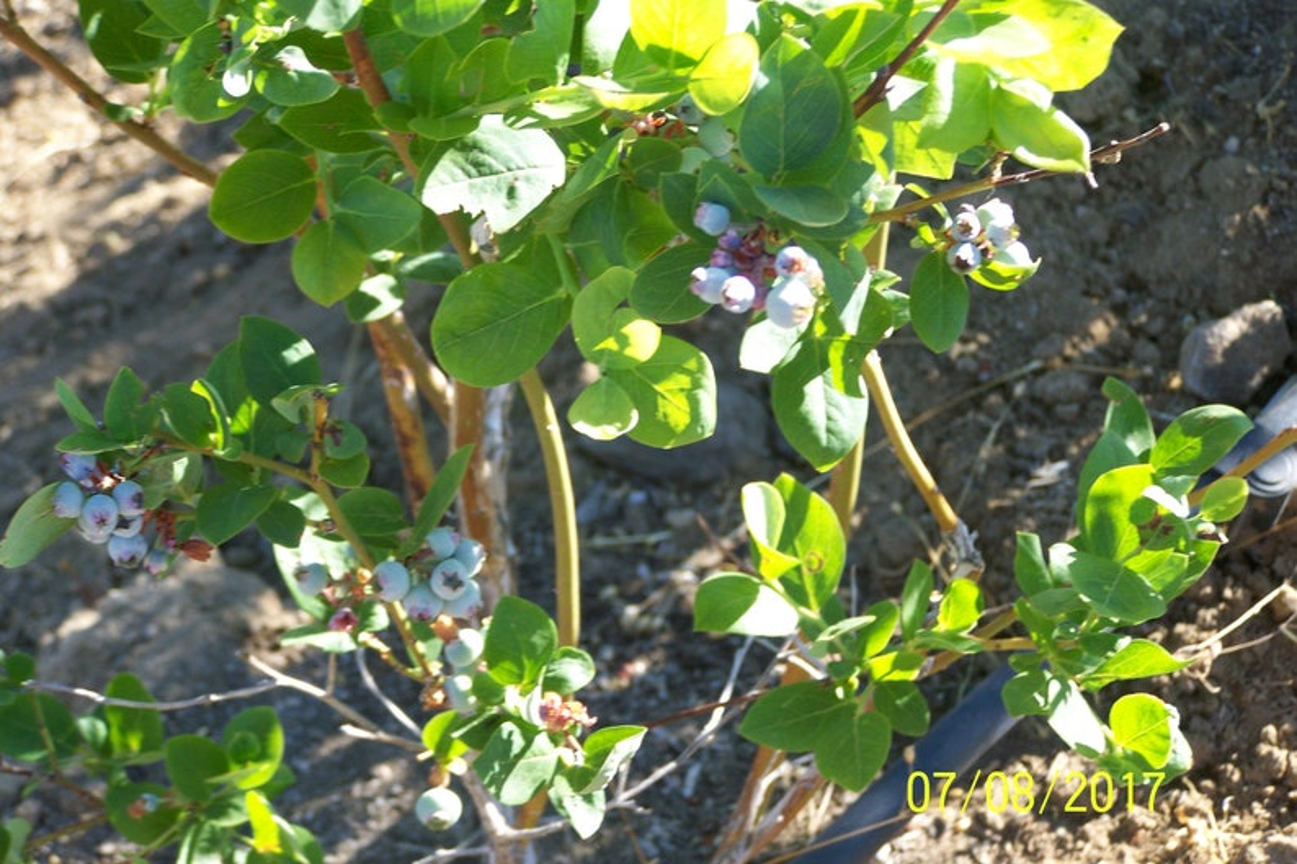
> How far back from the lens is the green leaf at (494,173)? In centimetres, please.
around 60 centimetres
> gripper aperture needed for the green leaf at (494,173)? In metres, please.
around 0.03 metres
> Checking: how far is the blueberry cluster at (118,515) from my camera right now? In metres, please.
around 0.63 metres
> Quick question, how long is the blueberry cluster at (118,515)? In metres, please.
around 0.05 metres
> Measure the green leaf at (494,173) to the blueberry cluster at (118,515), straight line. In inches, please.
around 6 inches
